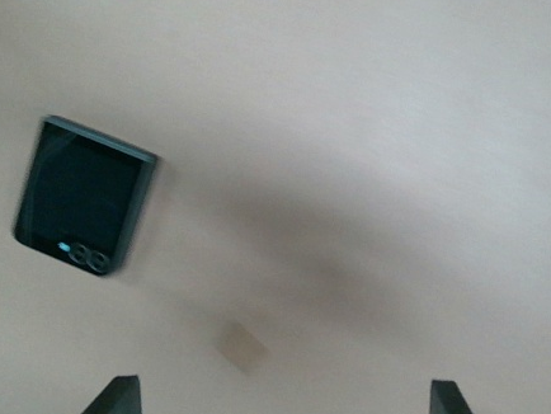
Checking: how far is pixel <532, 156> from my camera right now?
around 27.6cm
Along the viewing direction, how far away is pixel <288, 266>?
around 30.9cm
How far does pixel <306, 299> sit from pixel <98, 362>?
around 14.9cm
